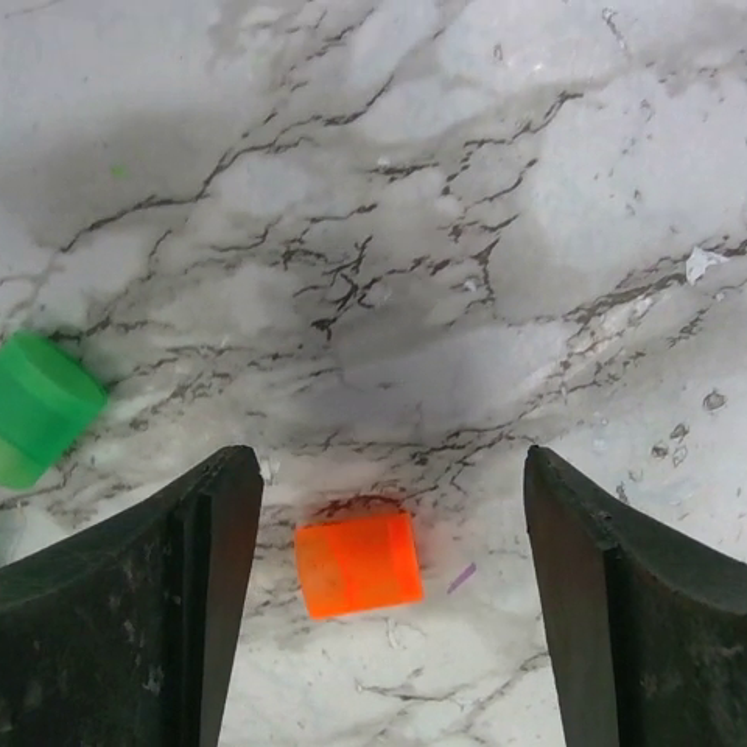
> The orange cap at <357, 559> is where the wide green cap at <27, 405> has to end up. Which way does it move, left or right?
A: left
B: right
B
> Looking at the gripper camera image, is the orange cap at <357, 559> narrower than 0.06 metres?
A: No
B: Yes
B
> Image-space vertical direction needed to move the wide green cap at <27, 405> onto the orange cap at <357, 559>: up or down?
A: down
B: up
A
